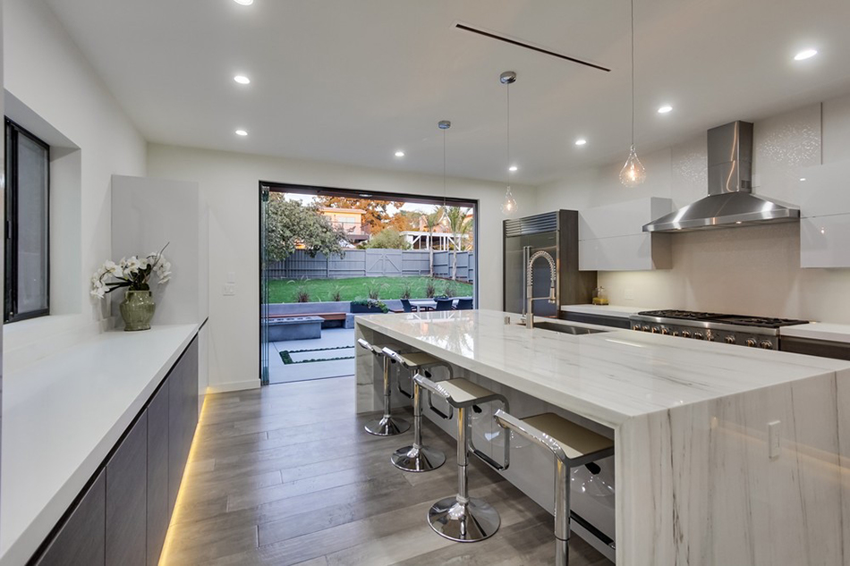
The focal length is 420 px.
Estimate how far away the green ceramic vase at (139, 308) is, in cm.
295.7
